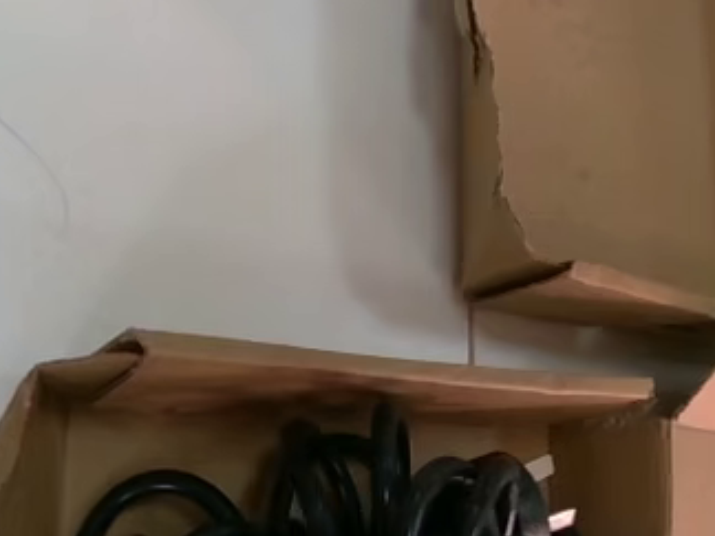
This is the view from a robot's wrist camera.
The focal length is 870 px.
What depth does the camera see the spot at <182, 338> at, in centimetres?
19.8
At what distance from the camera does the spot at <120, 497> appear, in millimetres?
229
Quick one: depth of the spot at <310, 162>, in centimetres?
29.4
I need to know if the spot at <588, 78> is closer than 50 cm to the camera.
Yes
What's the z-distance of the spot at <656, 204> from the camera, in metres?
0.367
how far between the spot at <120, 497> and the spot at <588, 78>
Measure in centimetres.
25.0
